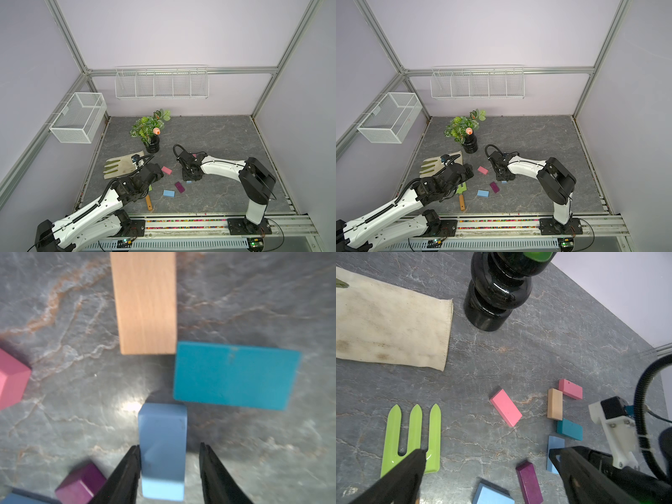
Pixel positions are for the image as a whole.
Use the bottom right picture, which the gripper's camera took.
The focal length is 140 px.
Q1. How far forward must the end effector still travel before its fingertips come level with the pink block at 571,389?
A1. 218 mm

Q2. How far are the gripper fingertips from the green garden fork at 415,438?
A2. 151 mm

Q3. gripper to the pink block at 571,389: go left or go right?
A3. Right

